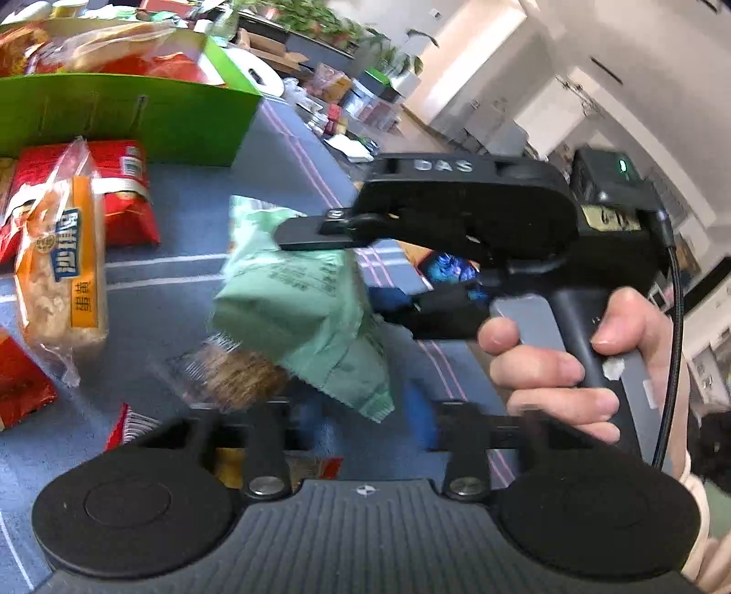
Input: How far back from the lens is the spot at pixel (567, 284) in inches? Round it. Don't use digits.
Output: Five inches
Input: Find the distance between the spot at pixel (580, 333) and the camera. [inches] Round it. Don't use digits.
Output: Five inches
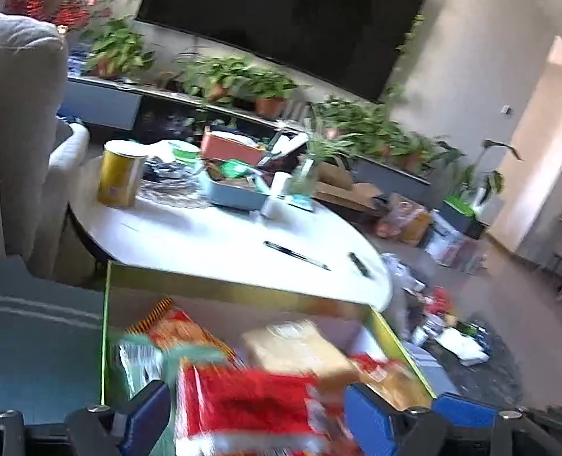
Input: How far back from the lens is the spot at pixel (556, 280) in inches? Round it. Don't use digits.
Output: One hundred forty-nine inches
Input: Find the distance between the spot at pixel (250, 403) and the camera. [inches] Round it. Don't use digits.
Output: Nine inches
